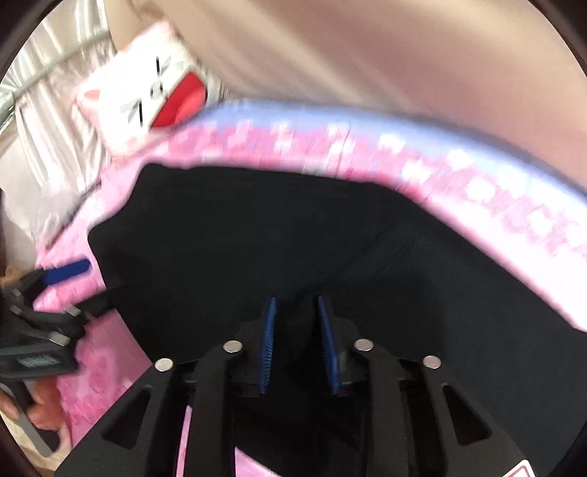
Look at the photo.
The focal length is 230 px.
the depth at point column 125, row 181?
About 35.5 cm from the camera.
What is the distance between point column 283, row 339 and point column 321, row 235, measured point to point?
Approximately 7.0 cm.
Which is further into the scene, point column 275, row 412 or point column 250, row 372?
Farther: point column 275, row 412
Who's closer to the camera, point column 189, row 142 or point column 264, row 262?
I'd say point column 264, row 262.
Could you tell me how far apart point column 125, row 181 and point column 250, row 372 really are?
About 46.8 cm, straight-line.
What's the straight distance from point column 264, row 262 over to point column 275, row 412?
9.1 cm or so.
